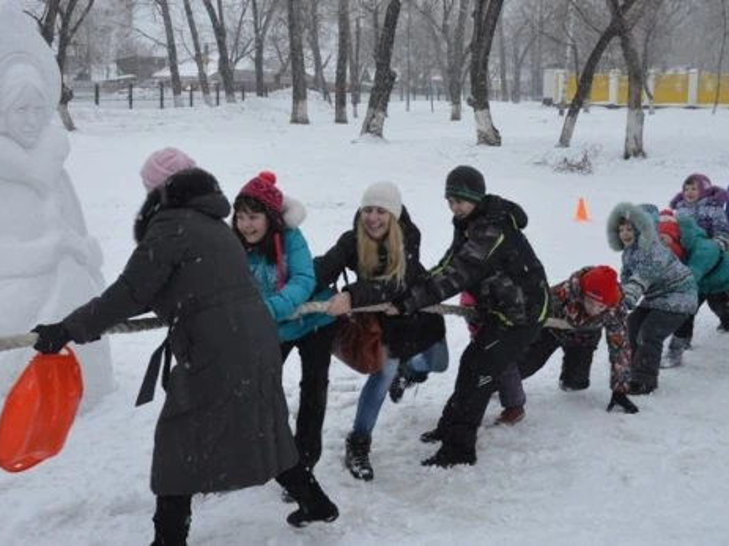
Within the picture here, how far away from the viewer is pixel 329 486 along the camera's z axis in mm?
4157

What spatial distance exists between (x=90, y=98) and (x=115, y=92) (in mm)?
5601

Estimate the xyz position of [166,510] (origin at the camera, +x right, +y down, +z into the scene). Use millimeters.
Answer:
(-753, 903, 3224)

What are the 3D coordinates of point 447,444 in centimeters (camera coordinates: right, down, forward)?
(44, 90, 449)

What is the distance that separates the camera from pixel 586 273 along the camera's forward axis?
526 cm

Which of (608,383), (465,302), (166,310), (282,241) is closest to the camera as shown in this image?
(166,310)

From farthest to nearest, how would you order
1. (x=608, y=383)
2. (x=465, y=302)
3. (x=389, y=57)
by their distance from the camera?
1. (x=389, y=57)
2. (x=608, y=383)
3. (x=465, y=302)

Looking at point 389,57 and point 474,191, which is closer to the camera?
point 474,191

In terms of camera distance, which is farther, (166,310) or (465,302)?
(465,302)

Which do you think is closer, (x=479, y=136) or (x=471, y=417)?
(x=471, y=417)

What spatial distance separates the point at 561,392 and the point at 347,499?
2.20m

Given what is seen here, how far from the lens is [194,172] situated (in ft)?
10.3

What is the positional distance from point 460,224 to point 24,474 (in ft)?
8.37

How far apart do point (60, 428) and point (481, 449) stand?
7.70 feet

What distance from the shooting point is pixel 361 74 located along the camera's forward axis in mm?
62810

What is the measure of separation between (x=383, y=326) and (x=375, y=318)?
6 cm

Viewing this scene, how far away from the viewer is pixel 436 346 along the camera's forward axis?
187 inches

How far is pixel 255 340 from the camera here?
10.3 ft

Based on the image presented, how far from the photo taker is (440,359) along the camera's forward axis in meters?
4.88

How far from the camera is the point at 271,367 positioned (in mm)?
3232

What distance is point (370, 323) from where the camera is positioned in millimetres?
4199

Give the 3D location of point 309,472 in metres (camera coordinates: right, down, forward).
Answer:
(-0.24, 0.88, 3.75)

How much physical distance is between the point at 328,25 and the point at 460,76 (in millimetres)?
18521
